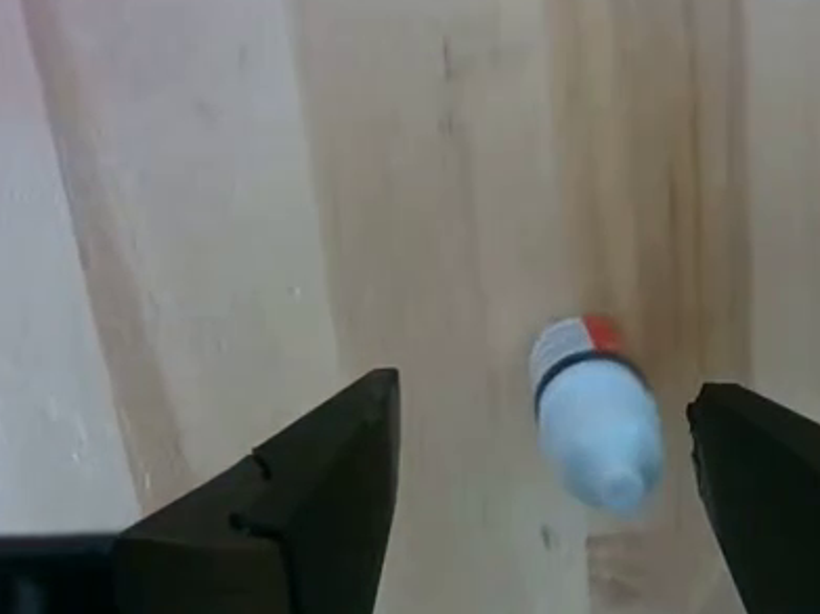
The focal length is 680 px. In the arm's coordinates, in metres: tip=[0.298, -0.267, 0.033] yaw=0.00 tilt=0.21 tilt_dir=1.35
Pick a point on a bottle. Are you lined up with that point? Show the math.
Bottle: pixel (600, 436)
Going straight down, the gripper lands at: (554, 402)
Error right in the picture ≈ 0.004 m
Error up in the picture ≈ 0.000 m
Picture right, in the arm's axes = (cos(yaw), sin(yaw)) = (cos(0.00), sin(0.00)) = (1.000, 0.000)
Picture up, in the arm's axes = (-sin(yaw), cos(yaw)) = (0.000, 1.000)
Move = error right · picture right + error up · picture up = 0.004 · (1.000, 0.000) + 0.000 · (0.000, 1.000) = (0.004, 0.000) m
New position = tip + move = (0.298, -0.267) + (0.004, 0.000) = (0.302, -0.267) m
Distance to move = √(0.004² + 0.000²) = 0.004 m
Lined up (within 0.02 m)? 0.004 < 0.02, so yes
